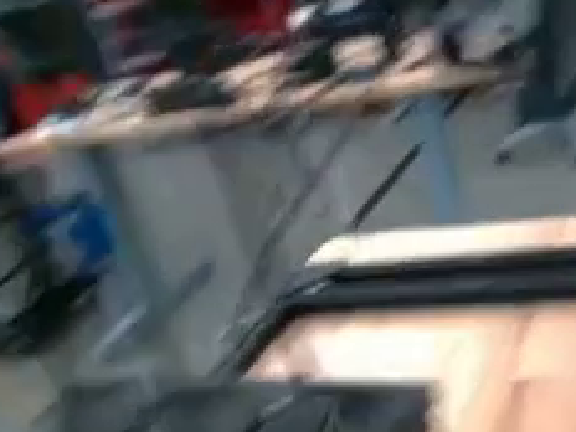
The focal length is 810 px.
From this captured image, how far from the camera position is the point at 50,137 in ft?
8.67

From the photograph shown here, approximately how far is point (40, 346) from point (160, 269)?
1.720 ft

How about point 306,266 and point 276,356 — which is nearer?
point 276,356

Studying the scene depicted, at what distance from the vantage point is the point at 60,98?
290.5 cm

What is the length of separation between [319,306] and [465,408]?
0.25 meters

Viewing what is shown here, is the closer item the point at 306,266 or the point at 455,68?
the point at 306,266

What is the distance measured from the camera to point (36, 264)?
3307mm

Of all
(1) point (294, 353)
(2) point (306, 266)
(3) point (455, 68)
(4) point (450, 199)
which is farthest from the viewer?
(4) point (450, 199)

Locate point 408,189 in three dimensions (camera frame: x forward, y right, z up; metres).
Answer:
(3.184, 0.482, 0.102)

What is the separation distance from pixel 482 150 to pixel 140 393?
11.440ft

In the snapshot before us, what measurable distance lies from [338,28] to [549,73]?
7.378ft

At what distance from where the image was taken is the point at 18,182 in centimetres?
333.6

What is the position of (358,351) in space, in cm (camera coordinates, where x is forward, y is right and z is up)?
(71.8, 6.4, -12.2)

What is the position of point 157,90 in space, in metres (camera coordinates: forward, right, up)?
(2.622, -0.379, 0.374)

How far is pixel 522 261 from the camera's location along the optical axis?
74.9cm

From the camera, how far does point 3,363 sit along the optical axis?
3.19 meters

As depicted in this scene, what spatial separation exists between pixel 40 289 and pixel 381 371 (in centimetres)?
283.4

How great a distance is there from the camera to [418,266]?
804 mm

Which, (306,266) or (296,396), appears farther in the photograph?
(306,266)

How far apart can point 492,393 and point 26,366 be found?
2770 millimetres

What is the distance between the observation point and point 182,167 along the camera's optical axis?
4.65 metres

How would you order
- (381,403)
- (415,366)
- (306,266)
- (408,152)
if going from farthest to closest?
(408,152) > (306,266) > (415,366) > (381,403)

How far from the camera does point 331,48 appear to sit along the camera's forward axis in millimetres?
2412
